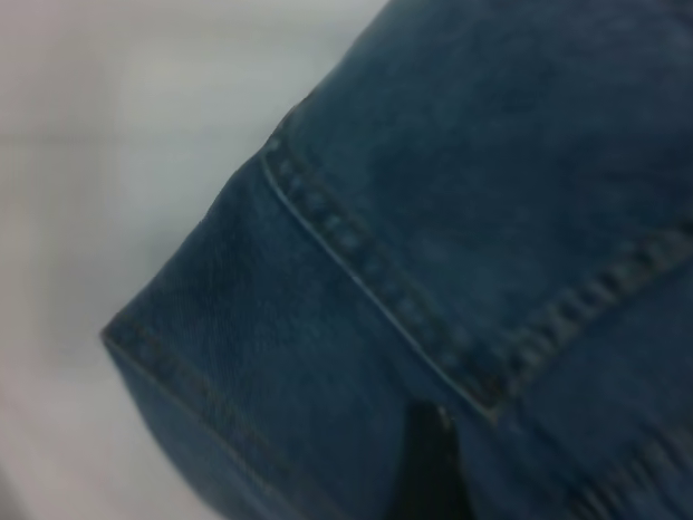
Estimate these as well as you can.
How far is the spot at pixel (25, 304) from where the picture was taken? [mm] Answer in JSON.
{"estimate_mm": 239}
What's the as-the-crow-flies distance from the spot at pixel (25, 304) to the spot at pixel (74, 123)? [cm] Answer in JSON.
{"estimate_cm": 6.6}
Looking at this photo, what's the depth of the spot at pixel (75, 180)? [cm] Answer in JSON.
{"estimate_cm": 23.6}
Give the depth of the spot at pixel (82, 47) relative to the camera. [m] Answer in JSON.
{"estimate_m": 0.235}
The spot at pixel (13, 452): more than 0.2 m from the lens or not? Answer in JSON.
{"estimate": true}
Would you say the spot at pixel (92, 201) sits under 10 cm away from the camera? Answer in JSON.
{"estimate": false}
